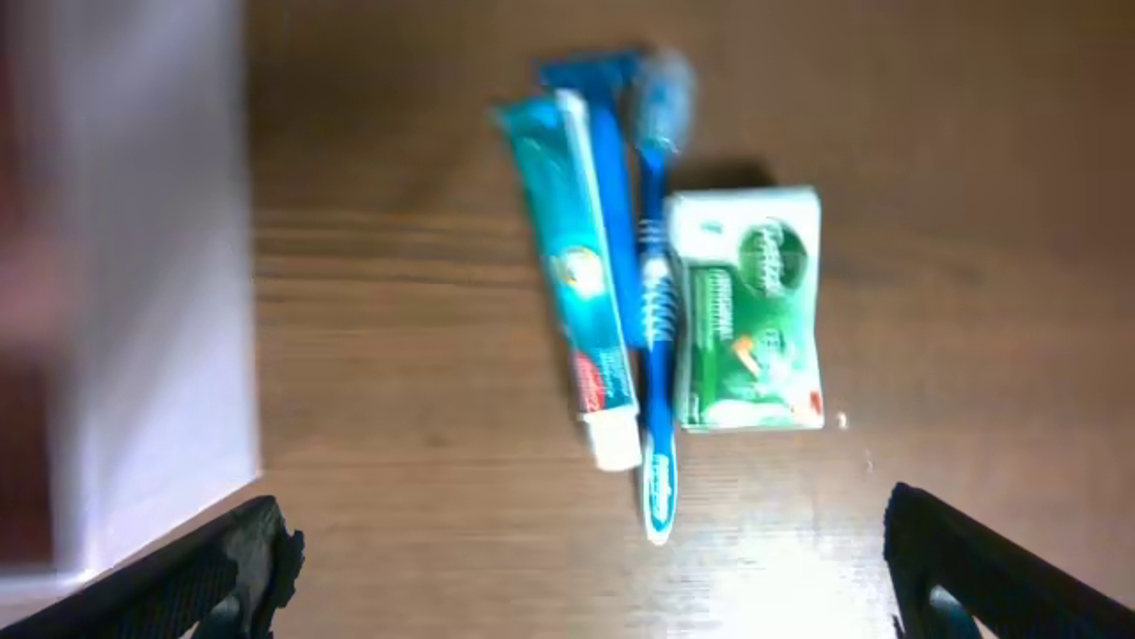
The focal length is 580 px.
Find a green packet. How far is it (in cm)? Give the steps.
Position in the image: (742, 231)
Edge pixels: (743, 191), (751, 427)
Size in the image = √((751 − 743)² + (427 − 191)²) = 236 px
Physical size ≈ 8.6 cm
Depth = focal length × physical size ÷ size in the image = 580 × 8.6 ÷ 236 = 21.1 cm
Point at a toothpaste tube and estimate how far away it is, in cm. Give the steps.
Position in the image: (545, 121)
Edge pixels: (539, 98), (639, 464)
Size in the image = √((639 − 539)² + (464 − 98)²) = 379 px
Physical size ≈ 14.9 cm
Depth = focal length × physical size ÷ size in the image = 580 × 14.9 ÷ 379 = 22.8 cm
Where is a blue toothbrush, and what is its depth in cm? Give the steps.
Position in the image: (664, 114)
Edge pixels: (646, 532), (667, 52)
Size in the image = √((667 − 646)² + (532 − 52)²) = 480 px
Physical size ≈ 18.8 cm
Depth = focal length × physical size ÷ size in the image = 580 × 18.8 ÷ 480 = 22.7 cm
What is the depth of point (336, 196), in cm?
23.0
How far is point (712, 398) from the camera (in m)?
0.209
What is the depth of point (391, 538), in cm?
23.2
